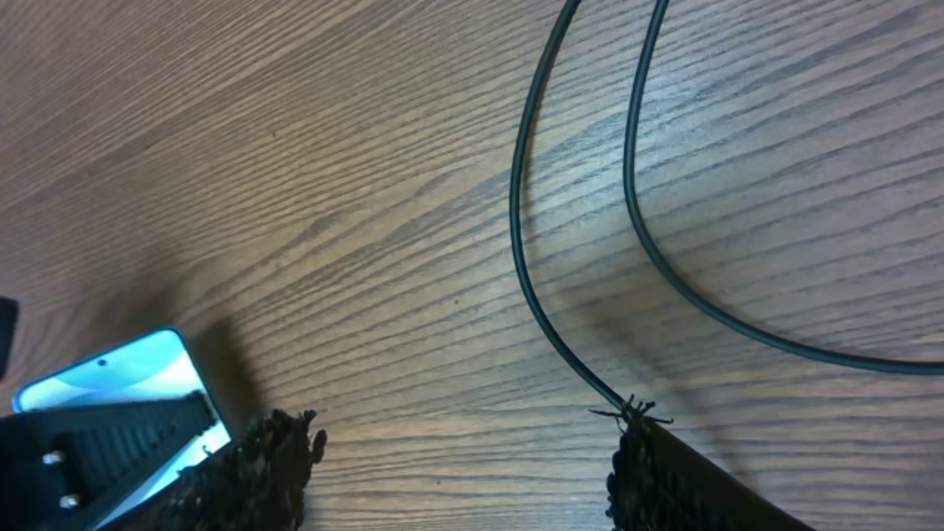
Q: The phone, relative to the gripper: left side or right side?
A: left
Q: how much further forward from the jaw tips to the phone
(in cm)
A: ~14.0 cm
